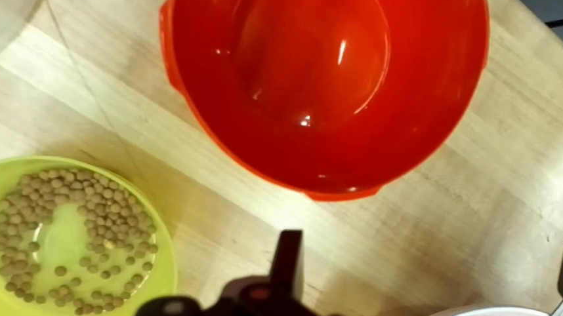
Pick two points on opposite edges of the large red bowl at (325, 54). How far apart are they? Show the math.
True size ≈ 13.5 cm
Edges: (171, 82), (477, 82)
Size in pixels = 477 − 171 = 306 px
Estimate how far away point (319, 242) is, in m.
0.309
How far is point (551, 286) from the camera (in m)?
0.357
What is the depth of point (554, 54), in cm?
31.5
